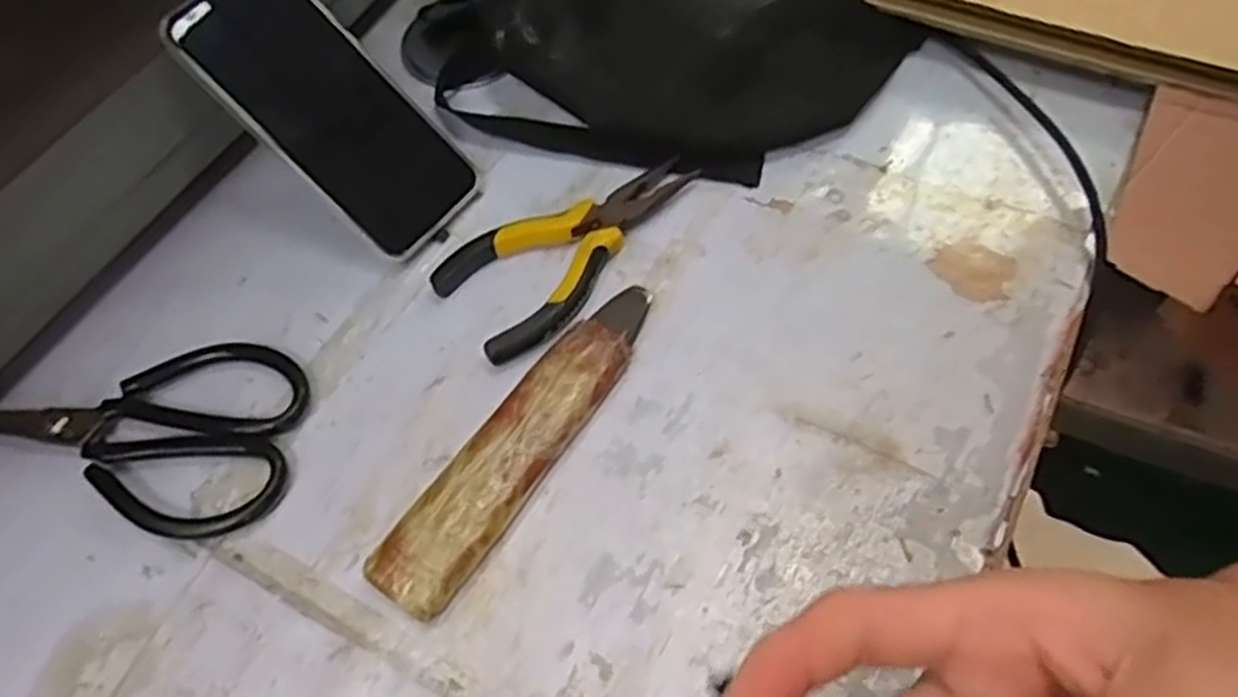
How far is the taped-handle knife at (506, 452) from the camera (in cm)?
39.1
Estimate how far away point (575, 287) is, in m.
0.435
